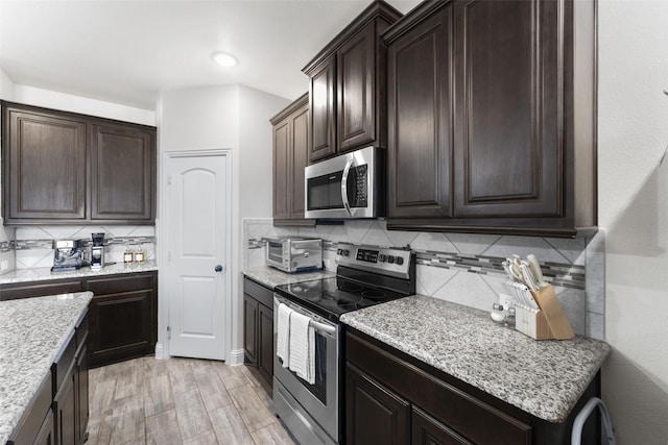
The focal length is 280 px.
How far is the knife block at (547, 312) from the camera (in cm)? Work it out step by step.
Endpoints: (515, 327), (571, 327)
Real span ~ 22.0 cm
Span in pixels = 571 - 515 = 56 px
Distance = focal length * real span / span in pixels = 280 * 22.0 / 56 = 110.0 cm
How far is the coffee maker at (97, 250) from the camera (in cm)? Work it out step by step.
Endpoints: (98, 232), (97, 268)
Real span ~ 35.8 cm
Span in pixels = sqrt((98 - 97)**2 + (268 - 232)**2) = 36 px
Distance = focal length * real span / span in pixels = 280 * 35.8 / 36 = 278.4 cm
